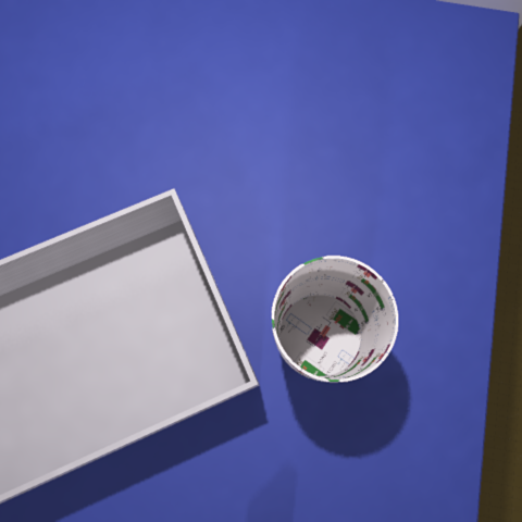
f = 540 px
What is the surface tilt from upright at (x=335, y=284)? 4 deg
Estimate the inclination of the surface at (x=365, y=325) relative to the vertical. 4 deg
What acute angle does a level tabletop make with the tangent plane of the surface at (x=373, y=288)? 89 deg
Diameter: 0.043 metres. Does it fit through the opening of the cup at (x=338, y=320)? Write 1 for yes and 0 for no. 1
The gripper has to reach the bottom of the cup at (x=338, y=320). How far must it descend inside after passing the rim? 0.131 metres
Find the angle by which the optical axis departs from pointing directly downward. 14 deg
